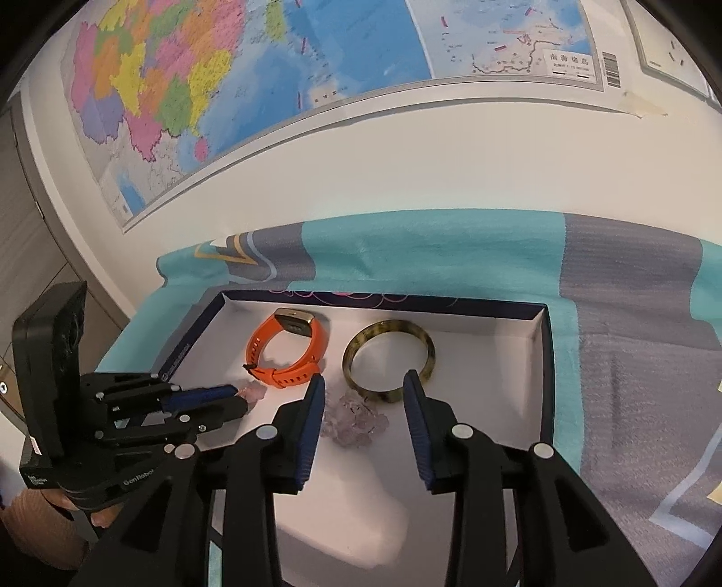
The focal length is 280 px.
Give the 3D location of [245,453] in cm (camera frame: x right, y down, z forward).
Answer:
(-3.3, 4.0, 6.6)

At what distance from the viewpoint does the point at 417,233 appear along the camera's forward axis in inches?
9.20

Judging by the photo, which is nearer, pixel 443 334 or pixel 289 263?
pixel 443 334

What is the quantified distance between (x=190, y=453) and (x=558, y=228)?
0.261 metres

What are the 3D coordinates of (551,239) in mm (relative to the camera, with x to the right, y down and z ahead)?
(153, -59, 181)

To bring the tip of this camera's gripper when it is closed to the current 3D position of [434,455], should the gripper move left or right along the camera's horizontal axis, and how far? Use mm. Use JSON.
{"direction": "right", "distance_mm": 20}

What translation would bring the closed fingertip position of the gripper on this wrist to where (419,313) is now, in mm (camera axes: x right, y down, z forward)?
(38, -36, 55)

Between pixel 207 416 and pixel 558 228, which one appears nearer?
pixel 207 416

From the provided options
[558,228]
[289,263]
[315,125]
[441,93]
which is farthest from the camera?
[289,263]

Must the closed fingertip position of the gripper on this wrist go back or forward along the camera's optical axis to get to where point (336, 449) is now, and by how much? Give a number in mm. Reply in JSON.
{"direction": "forward", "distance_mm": 22}

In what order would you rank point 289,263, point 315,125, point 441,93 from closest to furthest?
point 441,93
point 315,125
point 289,263

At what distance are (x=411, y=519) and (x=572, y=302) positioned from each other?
0.173 metres

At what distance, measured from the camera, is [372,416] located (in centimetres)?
15.2

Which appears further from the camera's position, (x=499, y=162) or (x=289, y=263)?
(x=289, y=263)

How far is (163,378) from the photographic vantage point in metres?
0.212

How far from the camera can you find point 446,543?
96 mm

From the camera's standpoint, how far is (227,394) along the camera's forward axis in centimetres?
17.6

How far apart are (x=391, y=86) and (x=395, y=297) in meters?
0.166

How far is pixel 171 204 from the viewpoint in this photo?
0.360m

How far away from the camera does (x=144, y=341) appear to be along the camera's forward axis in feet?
1.079

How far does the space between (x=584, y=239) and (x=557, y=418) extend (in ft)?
0.478

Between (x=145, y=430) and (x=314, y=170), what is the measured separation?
10.15 inches

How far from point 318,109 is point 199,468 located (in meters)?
0.260

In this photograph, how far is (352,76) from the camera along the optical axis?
0.534ft

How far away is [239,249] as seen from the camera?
342 mm

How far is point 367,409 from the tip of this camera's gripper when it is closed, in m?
0.033

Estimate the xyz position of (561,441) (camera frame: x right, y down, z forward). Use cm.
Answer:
(10.7, 7.0, 10.9)
